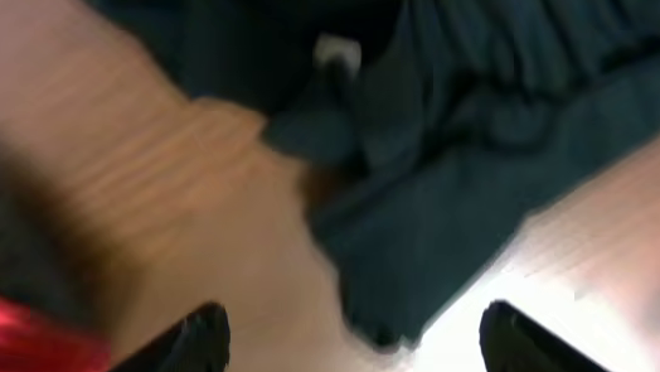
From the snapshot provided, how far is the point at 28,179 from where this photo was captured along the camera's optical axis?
0.936ft

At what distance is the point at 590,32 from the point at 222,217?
0.830 ft

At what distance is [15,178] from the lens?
28.6cm

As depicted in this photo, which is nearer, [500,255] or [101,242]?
[500,255]

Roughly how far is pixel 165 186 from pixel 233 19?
0.375 ft

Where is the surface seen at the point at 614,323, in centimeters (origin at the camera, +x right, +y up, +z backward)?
(17.9, -8.6, -24.6)

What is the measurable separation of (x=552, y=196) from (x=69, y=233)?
31.6 centimetres

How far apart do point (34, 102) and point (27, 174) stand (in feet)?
0.16

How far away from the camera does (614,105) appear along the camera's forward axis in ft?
0.76

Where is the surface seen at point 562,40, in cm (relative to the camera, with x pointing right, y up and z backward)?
(13.8, 8.6, -23.2)

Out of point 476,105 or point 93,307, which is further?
point 93,307

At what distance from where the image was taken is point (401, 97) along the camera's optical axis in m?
0.24

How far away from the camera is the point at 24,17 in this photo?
272mm

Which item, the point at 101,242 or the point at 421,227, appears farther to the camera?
the point at 101,242

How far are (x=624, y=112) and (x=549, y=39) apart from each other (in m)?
0.06

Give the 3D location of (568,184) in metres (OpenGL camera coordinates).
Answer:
(0.146, 0.001, -0.240)

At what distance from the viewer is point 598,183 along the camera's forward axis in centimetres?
23.8

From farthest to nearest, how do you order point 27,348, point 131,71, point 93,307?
point 93,307
point 131,71
point 27,348

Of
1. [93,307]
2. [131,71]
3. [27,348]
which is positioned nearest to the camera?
[27,348]

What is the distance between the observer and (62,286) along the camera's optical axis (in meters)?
0.29

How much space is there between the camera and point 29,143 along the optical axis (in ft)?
0.93

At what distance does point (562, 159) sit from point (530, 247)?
0.188ft

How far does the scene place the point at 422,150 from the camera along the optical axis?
246 mm
